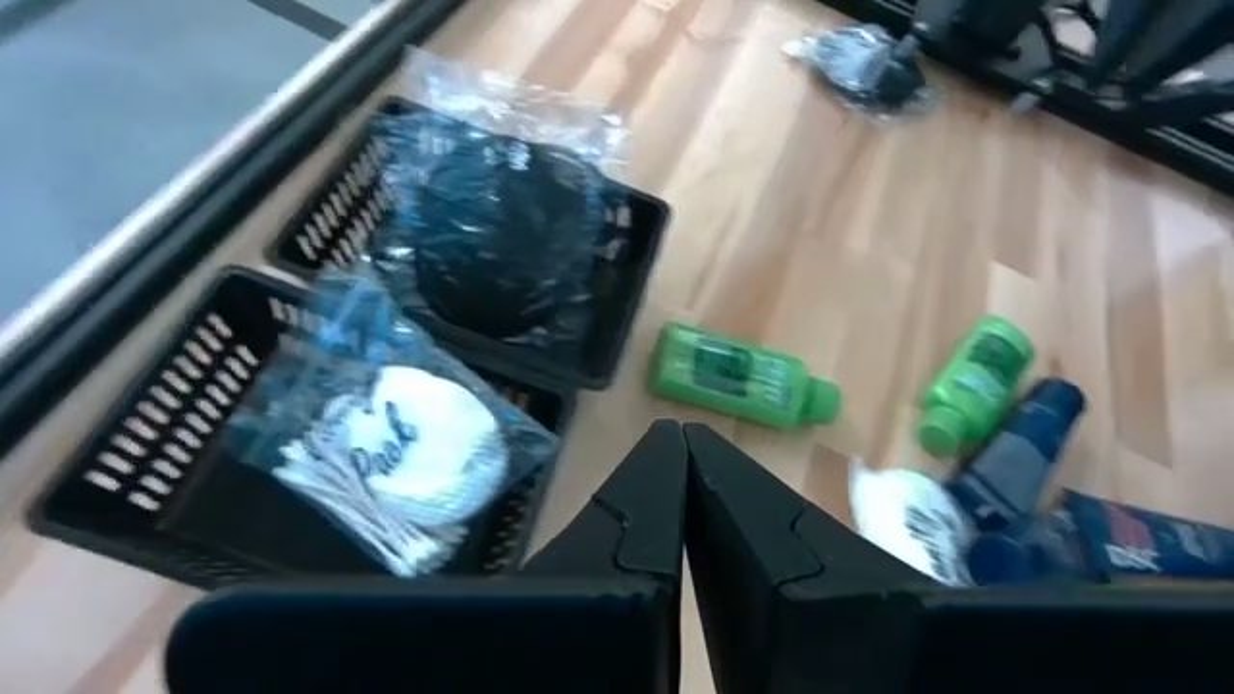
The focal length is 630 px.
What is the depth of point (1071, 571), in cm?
31.5
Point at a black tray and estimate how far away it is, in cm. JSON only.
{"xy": [126, 484], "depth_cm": 22.8}
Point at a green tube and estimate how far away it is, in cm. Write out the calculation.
Position in the image: (722, 374)
Edge pixels: (654, 355), (839, 407)
Apparent span = √((839 - 654)² + (407 - 355)²) = 192 px
Actual span ≈ 10.1 cm
Depth = focal length × actual span / apparent span = 630 × 10.1 / 192 = 33.1 cm
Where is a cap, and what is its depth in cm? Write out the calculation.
Position in the image: (945, 423)
Edge pixels: (942, 407), (942, 455)
Apparent span = 455 - 407 = 48 px
Actual span ≈ 2.6 cm
Depth = focal length × actual span / apparent span = 630 × 2.6 / 48 = 34.1 cm
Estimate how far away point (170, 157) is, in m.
1.344
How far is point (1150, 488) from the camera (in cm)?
36.8
